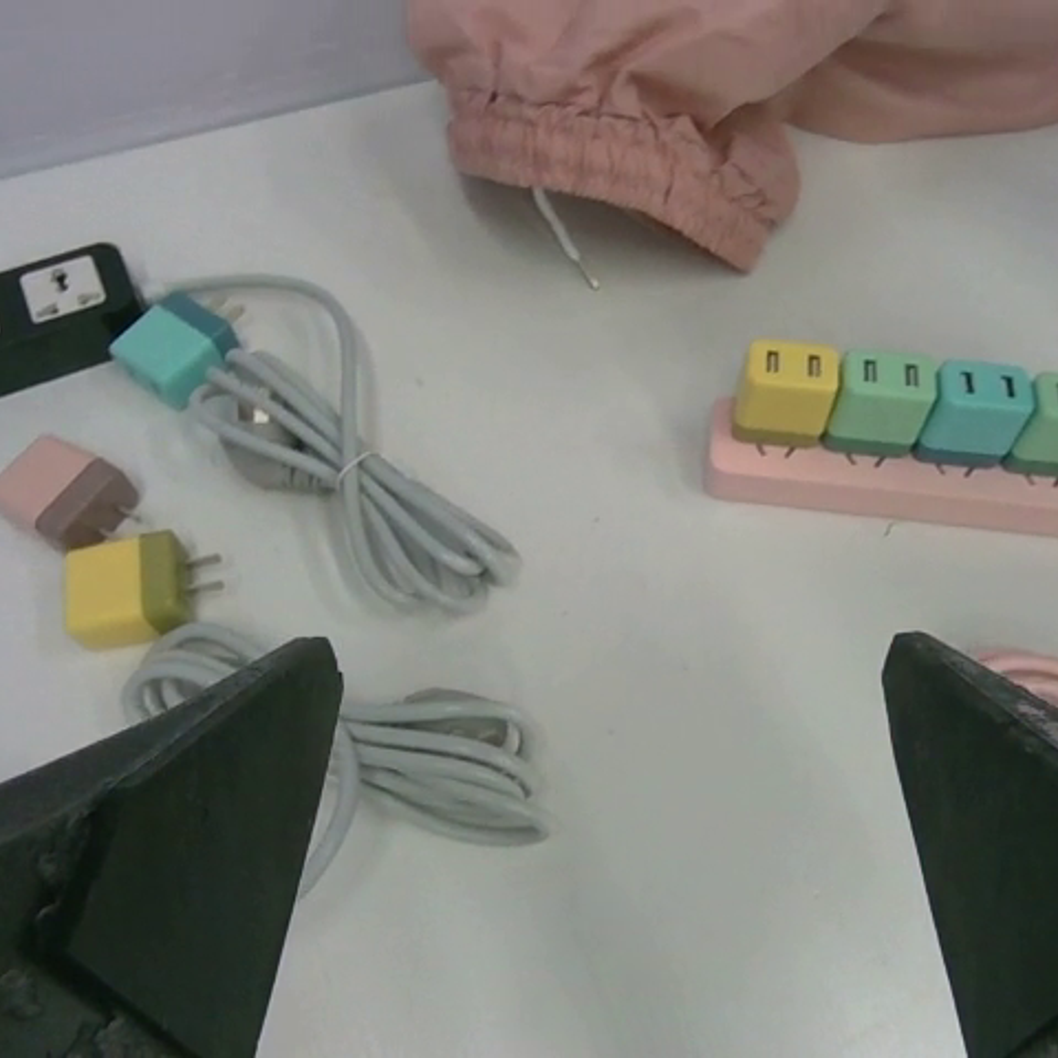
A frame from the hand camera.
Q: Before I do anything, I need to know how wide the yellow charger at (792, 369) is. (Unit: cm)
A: ~4 centimetres
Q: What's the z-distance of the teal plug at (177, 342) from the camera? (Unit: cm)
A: ~45 centimetres
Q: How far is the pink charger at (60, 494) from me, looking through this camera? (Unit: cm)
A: ~41 centimetres
